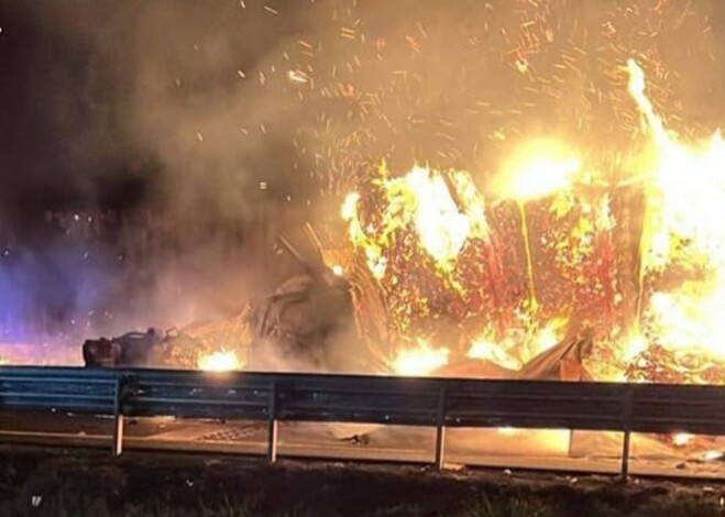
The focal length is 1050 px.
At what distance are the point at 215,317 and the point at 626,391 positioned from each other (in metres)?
21.5

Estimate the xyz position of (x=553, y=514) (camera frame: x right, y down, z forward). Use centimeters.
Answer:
(170, 228, 939)

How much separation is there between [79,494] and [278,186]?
75.7 feet

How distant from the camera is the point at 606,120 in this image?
23.4m

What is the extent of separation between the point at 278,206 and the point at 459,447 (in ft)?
71.5

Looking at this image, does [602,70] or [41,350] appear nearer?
[602,70]

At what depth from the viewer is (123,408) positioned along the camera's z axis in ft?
40.1

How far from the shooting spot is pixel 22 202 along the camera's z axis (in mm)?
46406

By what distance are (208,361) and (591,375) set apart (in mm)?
7756

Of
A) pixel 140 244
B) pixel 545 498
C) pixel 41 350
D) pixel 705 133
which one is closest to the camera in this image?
pixel 545 498

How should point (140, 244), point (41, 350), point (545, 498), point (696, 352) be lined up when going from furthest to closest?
point (140, 244)
point (41, 350)
point (696, 352)
point (545, 498)

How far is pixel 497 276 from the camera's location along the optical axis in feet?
79.9

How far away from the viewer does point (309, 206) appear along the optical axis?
32531 mm

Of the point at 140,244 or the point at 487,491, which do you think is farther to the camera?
the point at 140,244

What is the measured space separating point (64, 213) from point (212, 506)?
126 feet

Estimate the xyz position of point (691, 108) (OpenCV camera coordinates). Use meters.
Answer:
(7.01, -3.20, 22.47)

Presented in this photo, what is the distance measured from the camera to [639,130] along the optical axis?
22484 millimetres

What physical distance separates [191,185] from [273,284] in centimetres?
775

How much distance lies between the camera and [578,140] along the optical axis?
2386 cm

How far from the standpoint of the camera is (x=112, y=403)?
1243 centimetres

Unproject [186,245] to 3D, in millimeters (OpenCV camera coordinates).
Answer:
(-6412, -461, 38406)

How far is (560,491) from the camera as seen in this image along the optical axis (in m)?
9.75

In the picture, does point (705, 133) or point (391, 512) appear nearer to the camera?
point (391, 512)
